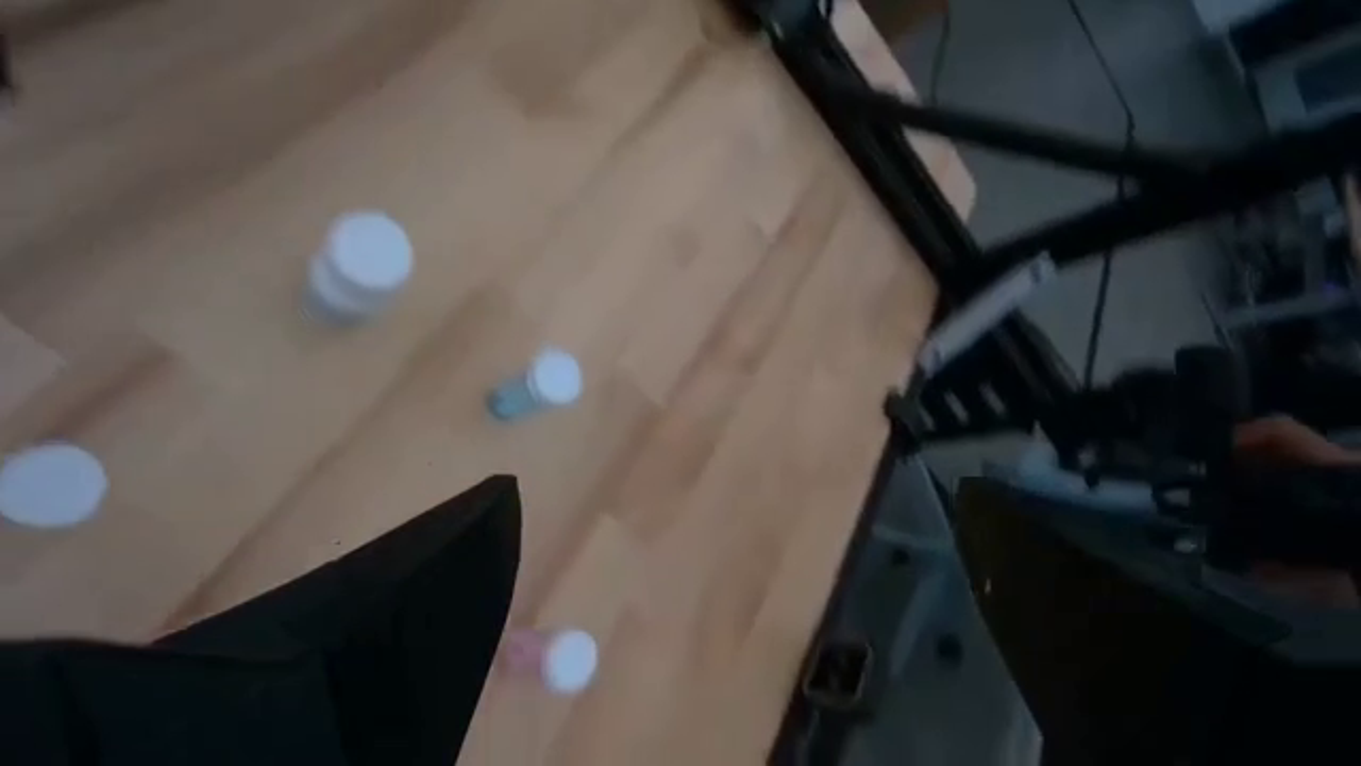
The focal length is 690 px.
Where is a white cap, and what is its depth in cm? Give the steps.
Pixel: (54, 481)
Edge pixels: (54, 443), (54, 526)
Size in the image = 526 - 443 = 83 px
Real size ≈ 2.6 cm
Depth = focal length * real size / size in the image = 690 * 2.6 / 83 = 21.6 cm
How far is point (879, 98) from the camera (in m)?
0.61
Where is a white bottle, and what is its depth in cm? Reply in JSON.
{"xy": [362, 264], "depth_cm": 28.4}
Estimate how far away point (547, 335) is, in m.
0.41
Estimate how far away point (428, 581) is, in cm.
7.5
